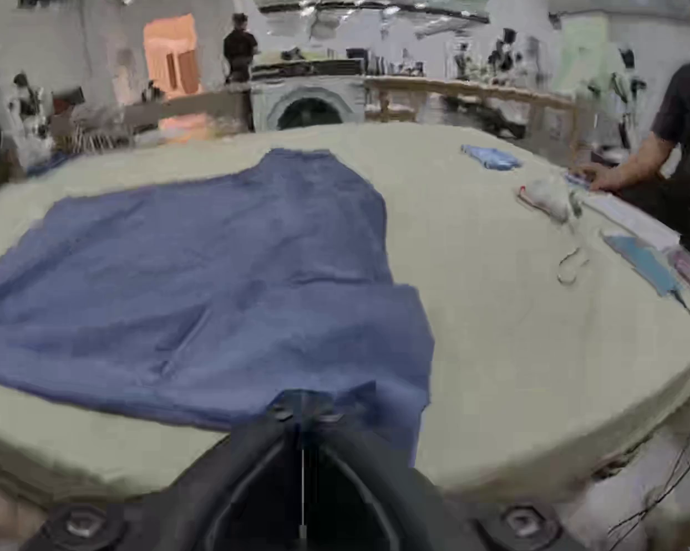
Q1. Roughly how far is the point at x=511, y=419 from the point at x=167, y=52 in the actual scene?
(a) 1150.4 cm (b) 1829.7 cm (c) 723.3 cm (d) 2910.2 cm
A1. c

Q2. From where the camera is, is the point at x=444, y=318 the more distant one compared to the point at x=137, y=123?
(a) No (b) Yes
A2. a

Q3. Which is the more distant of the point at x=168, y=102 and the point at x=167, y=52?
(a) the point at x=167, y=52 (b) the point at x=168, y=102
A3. a

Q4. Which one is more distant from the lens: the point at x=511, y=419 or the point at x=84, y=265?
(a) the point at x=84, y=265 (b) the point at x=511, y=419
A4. a

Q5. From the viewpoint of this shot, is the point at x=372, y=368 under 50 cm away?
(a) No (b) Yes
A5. b

